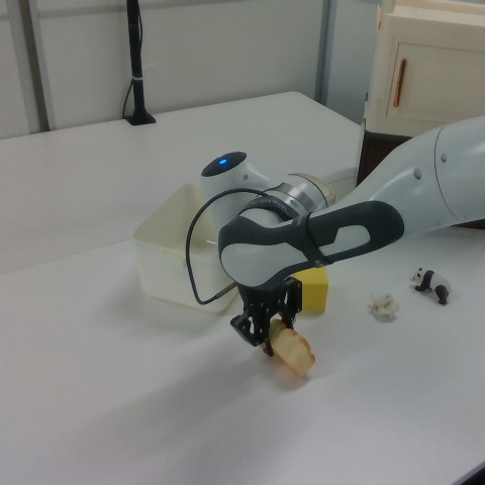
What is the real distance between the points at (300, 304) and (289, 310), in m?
0.029
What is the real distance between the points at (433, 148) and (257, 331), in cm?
49.1
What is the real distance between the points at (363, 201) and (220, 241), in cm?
20.2
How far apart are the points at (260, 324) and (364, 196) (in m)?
0.397
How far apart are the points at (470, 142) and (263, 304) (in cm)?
47.0
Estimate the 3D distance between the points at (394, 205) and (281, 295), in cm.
38.4
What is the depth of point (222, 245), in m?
0.764
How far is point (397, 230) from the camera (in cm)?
66.7
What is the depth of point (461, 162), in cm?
62.1
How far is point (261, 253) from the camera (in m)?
0.738
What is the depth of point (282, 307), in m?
0.998
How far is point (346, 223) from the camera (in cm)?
67.7
